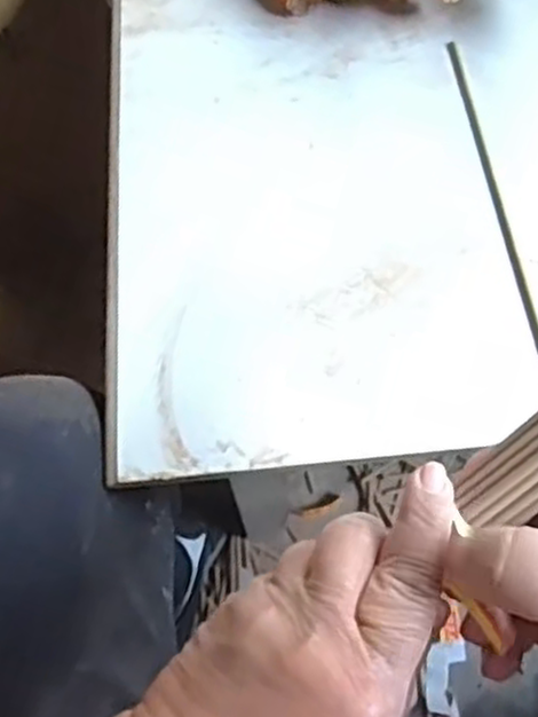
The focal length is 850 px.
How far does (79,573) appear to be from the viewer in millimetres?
414

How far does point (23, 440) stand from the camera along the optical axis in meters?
0.416

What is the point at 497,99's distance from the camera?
507 mm

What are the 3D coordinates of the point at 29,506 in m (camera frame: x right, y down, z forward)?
(-0.112, 0.070, 0.409)

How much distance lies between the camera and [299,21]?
55.1 cm

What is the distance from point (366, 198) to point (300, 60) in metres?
0.114

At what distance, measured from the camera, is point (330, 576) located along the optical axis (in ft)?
0.833

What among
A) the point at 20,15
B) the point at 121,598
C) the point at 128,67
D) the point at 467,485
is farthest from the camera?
the point at 20,15

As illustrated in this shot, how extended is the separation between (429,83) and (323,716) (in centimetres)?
40.3

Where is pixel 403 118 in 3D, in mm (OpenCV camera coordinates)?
(82, -146, 511)

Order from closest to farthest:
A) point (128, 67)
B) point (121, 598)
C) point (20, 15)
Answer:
1. point (121, 598)
2. point (128, 67)
3. point (20, 15)

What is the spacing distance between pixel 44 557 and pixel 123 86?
29.3 centimetres

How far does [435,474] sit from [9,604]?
0.228 meters

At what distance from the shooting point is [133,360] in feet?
1.492

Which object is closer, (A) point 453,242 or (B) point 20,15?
(A) point 453,242

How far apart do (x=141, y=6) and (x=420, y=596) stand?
0.456m

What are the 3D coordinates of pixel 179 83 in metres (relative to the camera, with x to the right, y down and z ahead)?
(-0.056, -0.173, 0.535)

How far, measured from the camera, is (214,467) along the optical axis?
43.0 cm

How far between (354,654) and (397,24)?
432 mm

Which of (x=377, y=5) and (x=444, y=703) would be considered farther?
(x=444, y=703)

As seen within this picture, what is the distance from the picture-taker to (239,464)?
0.429 meters

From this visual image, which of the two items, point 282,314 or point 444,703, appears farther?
point 444,703

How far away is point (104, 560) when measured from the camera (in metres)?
0.425
